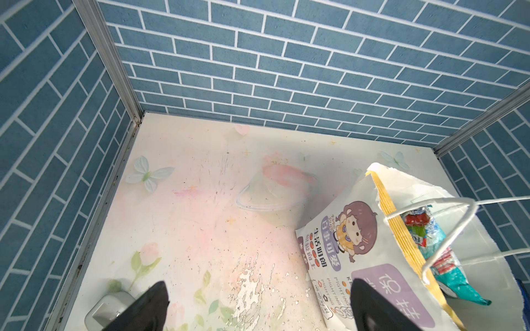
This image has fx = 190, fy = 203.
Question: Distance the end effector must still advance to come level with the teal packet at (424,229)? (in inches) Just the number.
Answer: 6.5

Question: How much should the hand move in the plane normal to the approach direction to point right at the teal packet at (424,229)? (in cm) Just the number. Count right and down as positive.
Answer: (26.4, 10.6)

